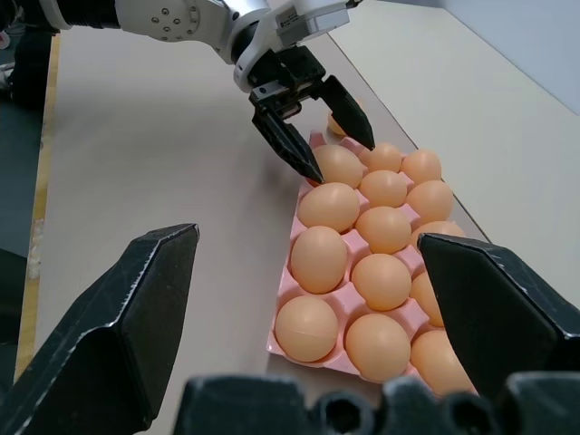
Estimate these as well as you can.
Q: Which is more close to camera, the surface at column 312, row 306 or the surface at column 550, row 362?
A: the surface at column 550, row 362
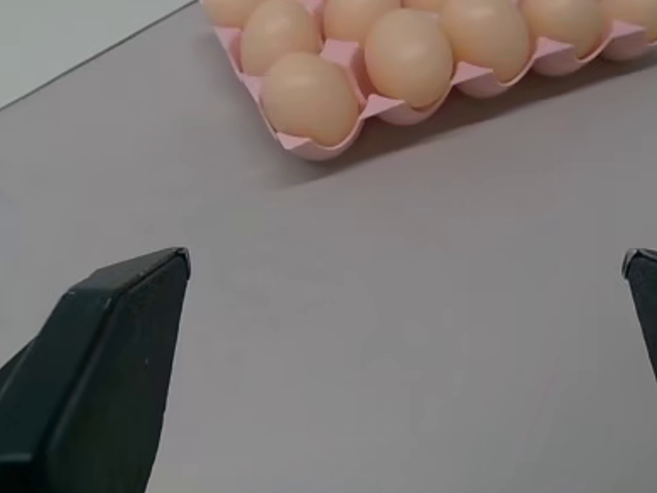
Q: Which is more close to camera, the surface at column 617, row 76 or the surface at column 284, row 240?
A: the surface at column 284, row 240
